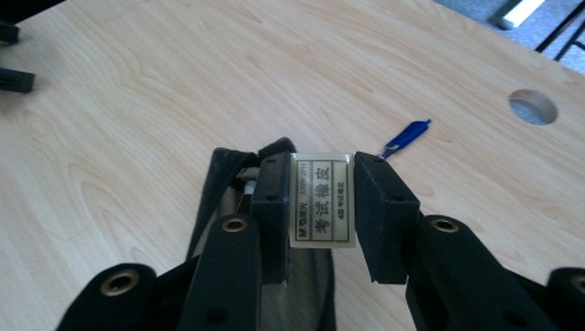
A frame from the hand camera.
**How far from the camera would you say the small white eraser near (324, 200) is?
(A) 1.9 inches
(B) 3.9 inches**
(B)

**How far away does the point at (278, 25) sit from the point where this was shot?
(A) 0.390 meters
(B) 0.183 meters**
(A)

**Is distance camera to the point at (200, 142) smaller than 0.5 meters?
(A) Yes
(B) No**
(A)

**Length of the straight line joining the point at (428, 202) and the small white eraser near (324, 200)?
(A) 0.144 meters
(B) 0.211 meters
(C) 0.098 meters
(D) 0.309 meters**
(B)

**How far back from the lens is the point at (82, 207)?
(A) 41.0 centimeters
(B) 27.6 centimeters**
(B)

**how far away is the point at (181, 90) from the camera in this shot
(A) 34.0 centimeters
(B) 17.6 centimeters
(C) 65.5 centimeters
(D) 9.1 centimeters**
(A)

